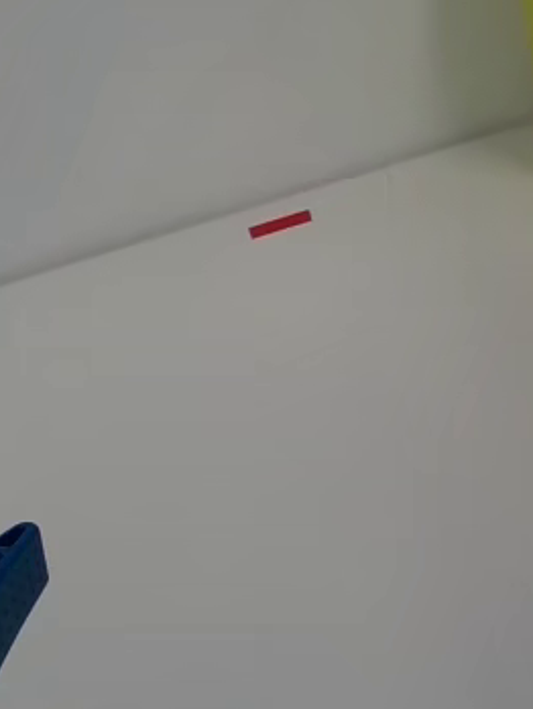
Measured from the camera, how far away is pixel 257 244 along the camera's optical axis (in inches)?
22.16

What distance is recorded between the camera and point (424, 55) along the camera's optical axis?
1.824 ft

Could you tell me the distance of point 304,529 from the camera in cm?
35.3

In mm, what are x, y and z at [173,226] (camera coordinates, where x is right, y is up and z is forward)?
(-69, 98, 614)

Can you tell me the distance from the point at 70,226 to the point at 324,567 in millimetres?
368

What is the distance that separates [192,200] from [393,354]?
0.245m

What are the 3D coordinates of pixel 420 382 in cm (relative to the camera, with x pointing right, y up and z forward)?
(7.8, -1.4, 40.3)

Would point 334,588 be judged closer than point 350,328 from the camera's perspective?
Yes

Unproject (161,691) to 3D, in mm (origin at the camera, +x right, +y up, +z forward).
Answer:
(-39, -127, 314)

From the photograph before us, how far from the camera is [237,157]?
58.7 cm

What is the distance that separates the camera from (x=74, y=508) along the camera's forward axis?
0.407 m

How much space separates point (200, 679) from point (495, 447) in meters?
0.157

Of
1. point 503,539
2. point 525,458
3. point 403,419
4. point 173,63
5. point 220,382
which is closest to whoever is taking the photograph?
point 503,539

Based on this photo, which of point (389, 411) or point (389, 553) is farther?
point (389, 411)

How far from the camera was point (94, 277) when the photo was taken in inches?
23.46

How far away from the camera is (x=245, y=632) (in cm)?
32.2

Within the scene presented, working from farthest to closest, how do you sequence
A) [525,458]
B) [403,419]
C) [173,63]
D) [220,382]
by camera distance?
1. [173,63]
2. [220,382]
3. [403,419]
4. [525,458]

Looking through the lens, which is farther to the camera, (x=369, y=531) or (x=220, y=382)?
(x=220, y=382)

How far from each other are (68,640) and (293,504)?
10.9 cm

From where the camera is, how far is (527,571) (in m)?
0.302

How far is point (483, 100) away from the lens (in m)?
0.580

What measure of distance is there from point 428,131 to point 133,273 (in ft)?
0.800
